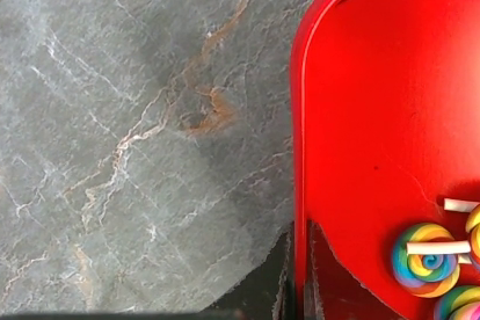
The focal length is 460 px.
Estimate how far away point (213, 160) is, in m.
0.151
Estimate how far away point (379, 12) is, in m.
0.133
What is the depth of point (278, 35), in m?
0.139
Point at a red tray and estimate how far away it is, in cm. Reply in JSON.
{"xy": [445, 72], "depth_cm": 13.6}
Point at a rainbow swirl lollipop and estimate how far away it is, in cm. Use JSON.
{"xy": [430, 275], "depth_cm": 14.5}
